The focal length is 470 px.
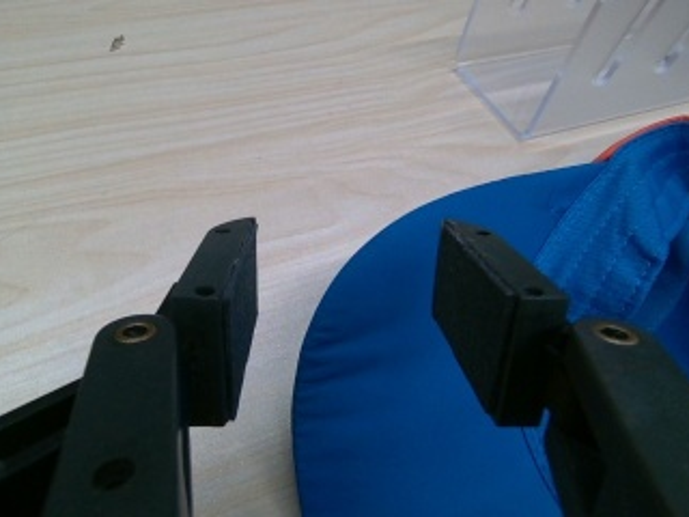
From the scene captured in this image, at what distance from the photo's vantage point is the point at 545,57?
0.274m

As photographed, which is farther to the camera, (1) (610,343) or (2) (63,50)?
(2) (63,50)

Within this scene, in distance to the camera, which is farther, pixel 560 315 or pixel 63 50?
pixel 63 50

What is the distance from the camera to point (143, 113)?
0.212 meters

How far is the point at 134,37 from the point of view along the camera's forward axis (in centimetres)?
24.6

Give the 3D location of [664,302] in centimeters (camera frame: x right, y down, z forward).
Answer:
(11.0, 1.5, 16.7)

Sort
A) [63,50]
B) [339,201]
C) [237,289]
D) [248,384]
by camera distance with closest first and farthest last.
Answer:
[237,289] → [248,384] → [339,201] → [63,50]

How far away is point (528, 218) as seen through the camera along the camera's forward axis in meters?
0.149

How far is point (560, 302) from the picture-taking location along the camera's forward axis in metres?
0.076

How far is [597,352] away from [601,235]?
0.309ft

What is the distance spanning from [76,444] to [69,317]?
11.7 centimetres

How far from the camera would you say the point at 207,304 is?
7.5cm

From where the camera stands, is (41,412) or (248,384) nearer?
(41,412)

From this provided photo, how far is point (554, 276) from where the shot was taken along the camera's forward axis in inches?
5.95

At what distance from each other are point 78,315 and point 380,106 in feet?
0.549

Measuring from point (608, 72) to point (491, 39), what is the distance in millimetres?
67

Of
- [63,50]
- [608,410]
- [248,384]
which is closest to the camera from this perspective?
[608,410]

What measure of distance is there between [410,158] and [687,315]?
120mm

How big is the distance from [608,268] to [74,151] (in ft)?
0.678

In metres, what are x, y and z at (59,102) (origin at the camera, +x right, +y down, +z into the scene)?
(-0.133, -0.073, 0.209)

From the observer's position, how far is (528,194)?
14.9cm

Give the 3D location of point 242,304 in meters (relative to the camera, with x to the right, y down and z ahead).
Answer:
(-0.020, 0.009, 0.089)

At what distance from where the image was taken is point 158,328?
72 mm
